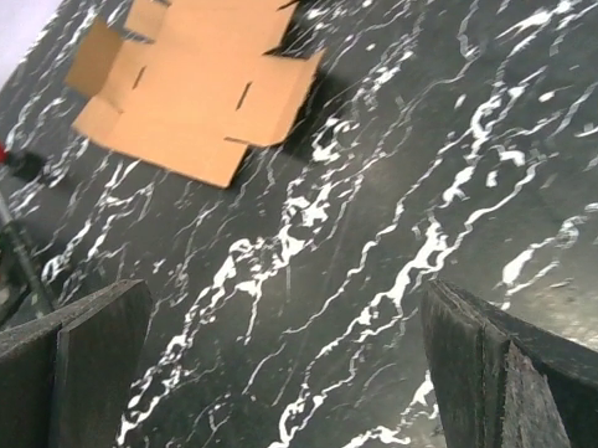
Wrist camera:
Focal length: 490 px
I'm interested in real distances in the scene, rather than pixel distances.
1. What is the distance between the spot at pixel 542,61 and the spot at pixel 225,108, measured point to point?
11.3 inches
2. What is the distance between the spot at pixel 82,148 and the spot at pixel 112,1, measured point to point?
8.7 inches
3. What is the distance between the spot at pixel 299,1 and the spot at pixel 545,31, measured point to point?
9.3 inches
4. How far is the spot at pixel 112,1 from where the picture was taken?
26.5 inches
5. Which is the far one, the spot at pixel 545,31 or the spot at pixel 82,148?
The spot at pixel 82,148
6. I want to know how far the spot at pixel 500,170 is from the camera.
13.2 inches
